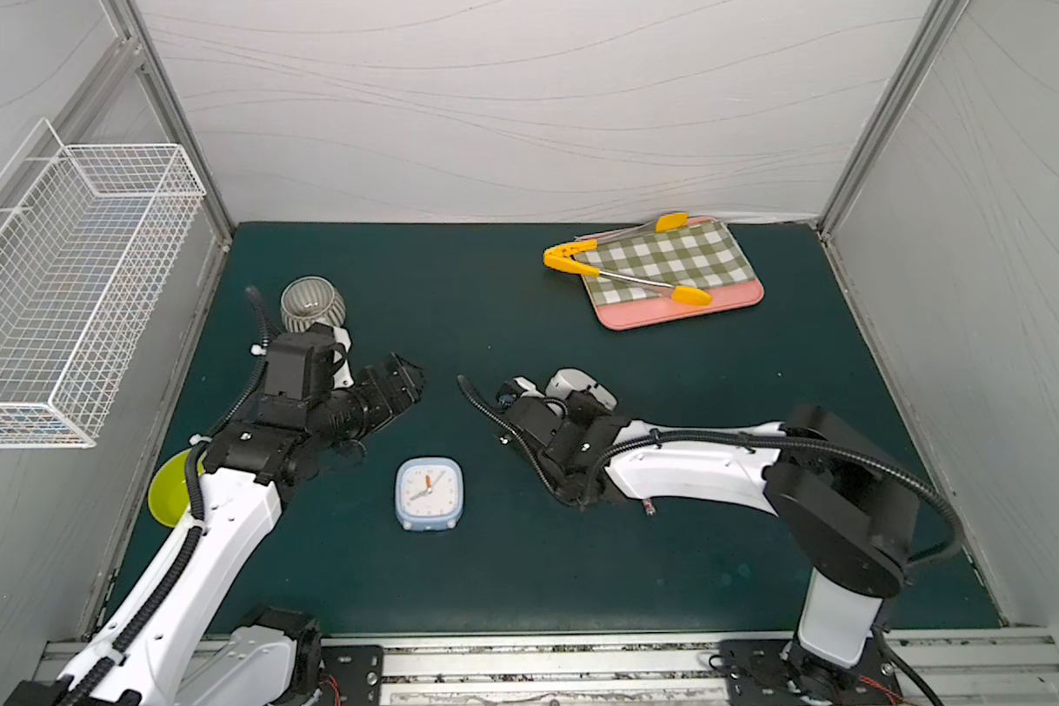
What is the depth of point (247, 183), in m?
1.187
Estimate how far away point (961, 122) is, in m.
0.933
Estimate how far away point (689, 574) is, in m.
0.833
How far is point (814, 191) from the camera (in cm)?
122.5
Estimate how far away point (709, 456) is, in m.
0.553
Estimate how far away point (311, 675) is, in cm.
68.2
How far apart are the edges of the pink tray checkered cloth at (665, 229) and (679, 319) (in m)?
0.199
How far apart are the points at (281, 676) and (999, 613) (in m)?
0.897
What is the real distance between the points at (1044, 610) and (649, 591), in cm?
49.3
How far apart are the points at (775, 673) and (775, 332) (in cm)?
52.8
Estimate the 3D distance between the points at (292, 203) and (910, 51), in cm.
108.0
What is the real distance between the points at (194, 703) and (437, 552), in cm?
38.1
